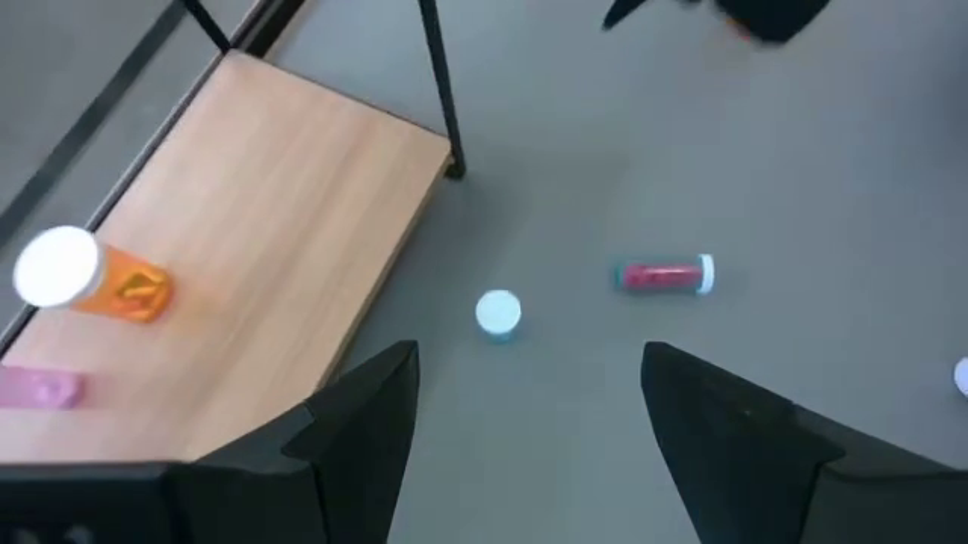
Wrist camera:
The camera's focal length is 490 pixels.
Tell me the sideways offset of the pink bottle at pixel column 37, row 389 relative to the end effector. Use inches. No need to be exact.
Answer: Maybe 11 in left.
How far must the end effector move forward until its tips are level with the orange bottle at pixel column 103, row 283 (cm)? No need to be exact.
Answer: 15 cm.
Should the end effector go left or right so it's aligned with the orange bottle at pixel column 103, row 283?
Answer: Hmm, left.
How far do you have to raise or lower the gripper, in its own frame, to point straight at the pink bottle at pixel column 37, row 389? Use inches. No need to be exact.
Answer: It's 4 in down in the gripper's frame.
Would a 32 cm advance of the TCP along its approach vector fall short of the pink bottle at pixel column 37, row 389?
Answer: no
